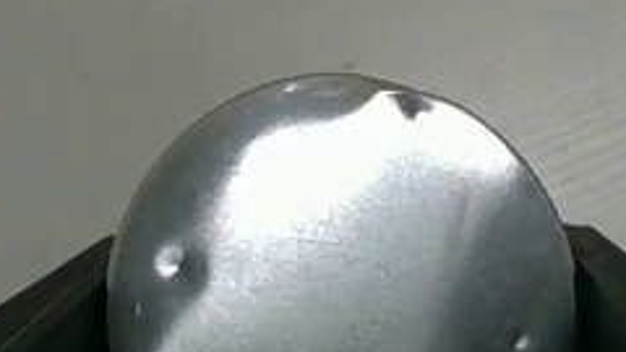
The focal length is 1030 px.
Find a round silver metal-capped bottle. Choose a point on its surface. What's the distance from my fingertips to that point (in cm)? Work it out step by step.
Where the fingertips would meet: at (351, 257), depth ≈ 14.9 cm
Round silver metal-capped bottle: at (342, 329), depth ≈ 11.7 cm
Forward = object depth − fingertip depth = 11.7 − 14.9 = -3.2 cm
Right of the fingertips ≈ 0.0 cm
Down from the fingertips ≈ 0.4 cm
Distance = √(forward² + right² + down²) = √((-3.2)² + 0.0² + 0.4²) = 3.2 cm
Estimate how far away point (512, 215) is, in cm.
12.2
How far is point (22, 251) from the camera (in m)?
0.303
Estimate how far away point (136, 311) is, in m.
0.119
